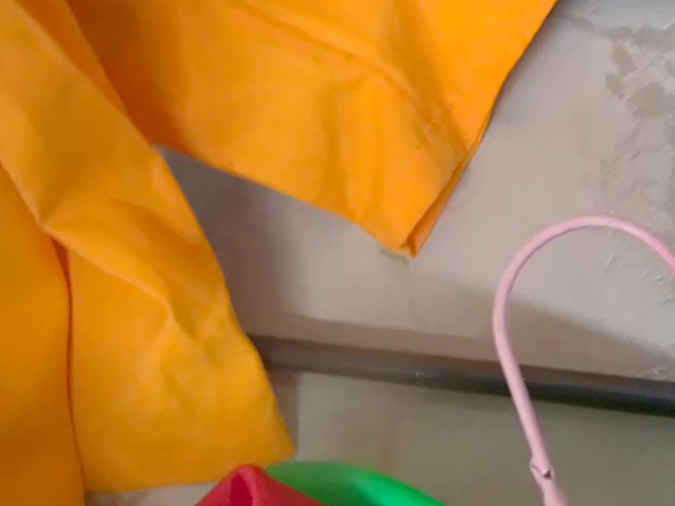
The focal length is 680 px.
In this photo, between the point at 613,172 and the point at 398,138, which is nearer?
the point at 613,172

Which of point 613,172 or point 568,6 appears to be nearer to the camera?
point 613,172

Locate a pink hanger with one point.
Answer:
(552, 500)

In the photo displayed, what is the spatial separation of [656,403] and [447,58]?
18.2 centimetres

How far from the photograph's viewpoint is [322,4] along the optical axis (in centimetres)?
32.6

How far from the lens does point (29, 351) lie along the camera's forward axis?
1.053 feet

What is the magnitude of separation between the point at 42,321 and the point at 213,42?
0.412 feet

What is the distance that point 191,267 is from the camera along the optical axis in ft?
0.98

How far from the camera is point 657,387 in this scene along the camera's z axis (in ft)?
0.77

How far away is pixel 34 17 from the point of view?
0.839ft

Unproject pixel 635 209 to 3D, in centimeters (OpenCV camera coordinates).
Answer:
(12.8, -1.8, 27.7)

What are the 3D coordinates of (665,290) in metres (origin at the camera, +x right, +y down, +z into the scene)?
(0.134, 0.014, 0.259)

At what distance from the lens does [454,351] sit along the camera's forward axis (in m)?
0.30

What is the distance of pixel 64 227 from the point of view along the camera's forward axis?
0.29 meters

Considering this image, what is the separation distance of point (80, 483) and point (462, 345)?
17.6 cm

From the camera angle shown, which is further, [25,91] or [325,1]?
[325,1]

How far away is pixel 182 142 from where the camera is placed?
328mm

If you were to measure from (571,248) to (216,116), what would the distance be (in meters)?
0.16
